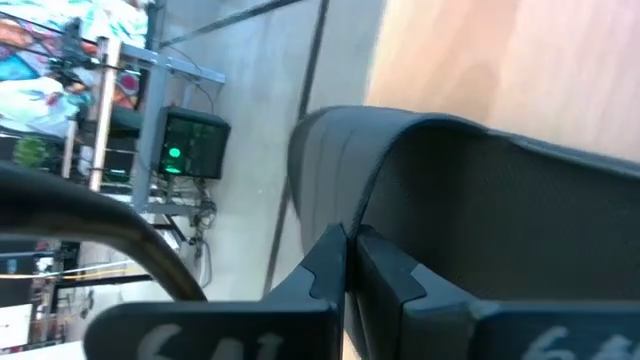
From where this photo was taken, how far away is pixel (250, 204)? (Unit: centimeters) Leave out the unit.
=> 216.9
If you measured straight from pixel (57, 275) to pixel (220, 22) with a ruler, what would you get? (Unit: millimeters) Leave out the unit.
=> 2315
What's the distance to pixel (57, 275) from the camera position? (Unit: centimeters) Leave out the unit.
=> 221.0
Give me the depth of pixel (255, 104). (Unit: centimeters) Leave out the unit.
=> 223.3
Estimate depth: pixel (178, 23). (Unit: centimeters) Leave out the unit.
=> 359.7
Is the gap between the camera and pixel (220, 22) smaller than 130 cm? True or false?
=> false
